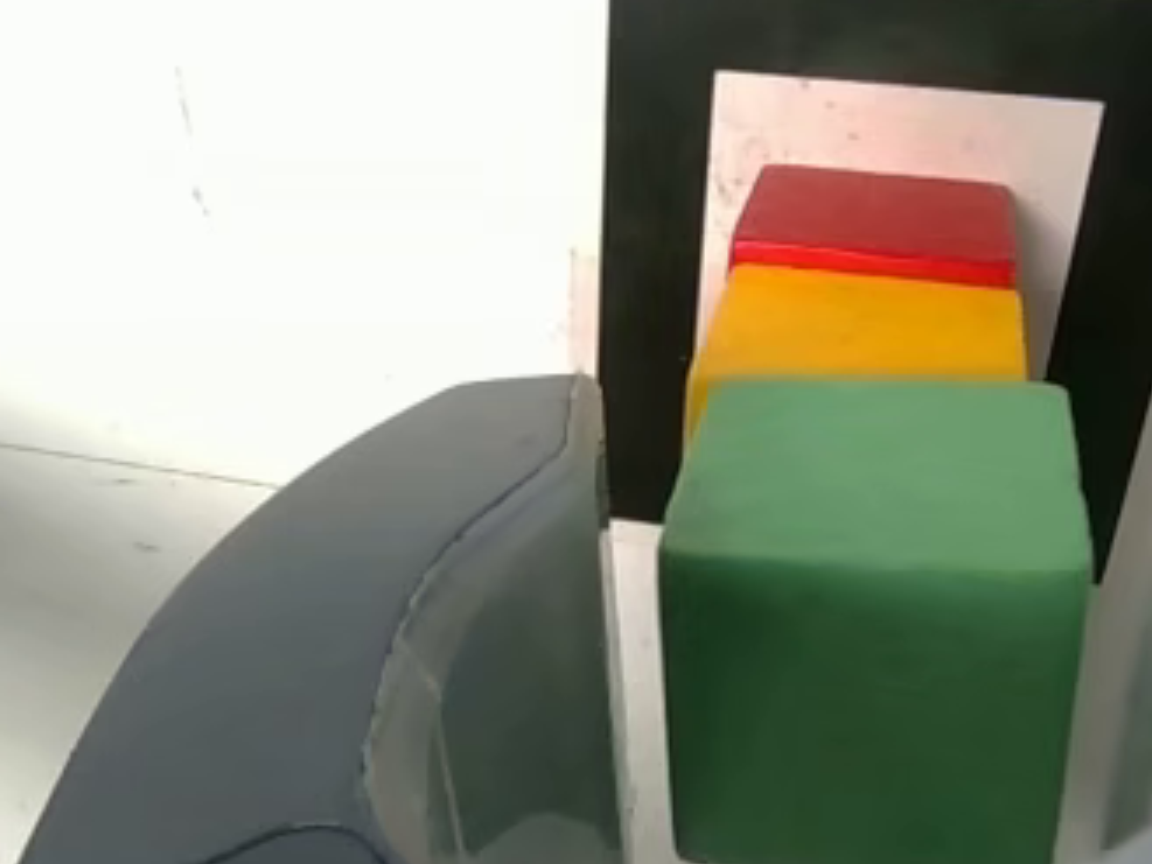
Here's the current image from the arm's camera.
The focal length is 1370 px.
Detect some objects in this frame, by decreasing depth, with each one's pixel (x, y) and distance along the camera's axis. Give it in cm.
- red block: [957, 232], 20.3 cm
- yellow block: [768, 323], 18.4 cm

